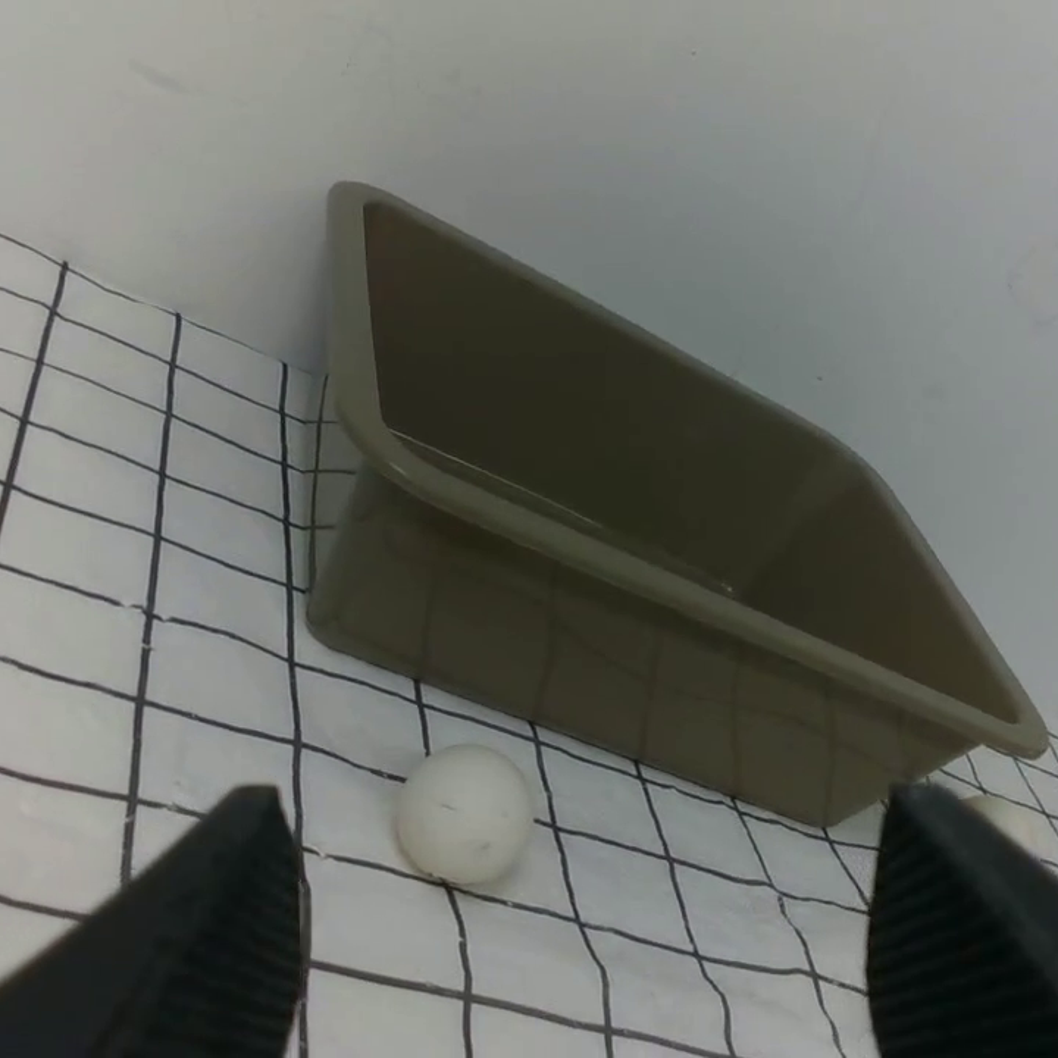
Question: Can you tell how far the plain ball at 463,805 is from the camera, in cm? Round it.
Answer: 38

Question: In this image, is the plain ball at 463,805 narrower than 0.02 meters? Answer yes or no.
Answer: no

